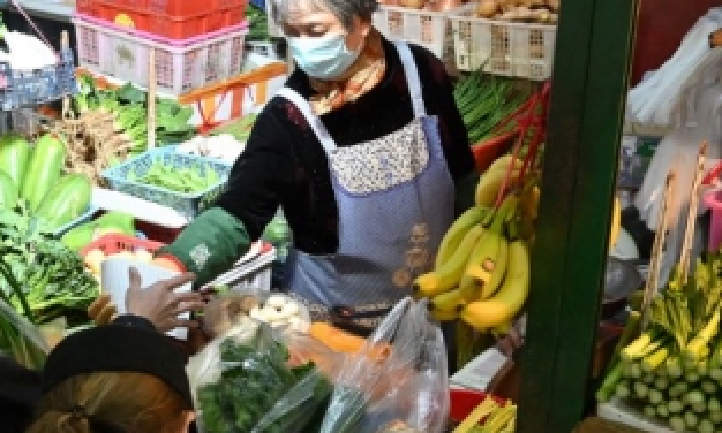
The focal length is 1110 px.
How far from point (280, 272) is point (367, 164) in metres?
0.98

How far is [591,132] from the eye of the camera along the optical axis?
2.20 metres

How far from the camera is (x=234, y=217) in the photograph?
3.30m

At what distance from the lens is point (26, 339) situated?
275 cm

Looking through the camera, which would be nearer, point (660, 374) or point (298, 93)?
point (660, 374)

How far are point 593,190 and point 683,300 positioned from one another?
0.36 meters

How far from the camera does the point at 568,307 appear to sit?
7.75 feet

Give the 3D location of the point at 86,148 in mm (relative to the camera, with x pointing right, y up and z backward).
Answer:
(-1529, 378, -6095)

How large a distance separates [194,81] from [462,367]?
3470 mm

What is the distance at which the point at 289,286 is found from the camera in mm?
3839

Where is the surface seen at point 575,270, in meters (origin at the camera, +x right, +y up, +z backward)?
(0.43, -0.11, -2.33)

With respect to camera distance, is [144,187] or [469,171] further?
[144,187]

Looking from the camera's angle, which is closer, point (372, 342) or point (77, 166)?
point (372, 342)

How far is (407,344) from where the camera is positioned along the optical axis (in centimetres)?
263

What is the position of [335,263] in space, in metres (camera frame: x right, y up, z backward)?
(-0.09, -0.16, -3.65)

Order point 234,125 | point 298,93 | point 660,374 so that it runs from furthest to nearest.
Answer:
point 234,125
point 298,93
point 660,374

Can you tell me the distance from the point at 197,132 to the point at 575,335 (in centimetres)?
441

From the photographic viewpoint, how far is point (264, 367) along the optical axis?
246 centimetres

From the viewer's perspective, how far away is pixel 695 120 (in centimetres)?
449

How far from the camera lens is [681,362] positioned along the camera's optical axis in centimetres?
228

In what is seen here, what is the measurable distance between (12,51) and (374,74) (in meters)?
2.97

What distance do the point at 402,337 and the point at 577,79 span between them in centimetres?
78

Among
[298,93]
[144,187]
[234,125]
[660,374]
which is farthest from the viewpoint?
[234,125]
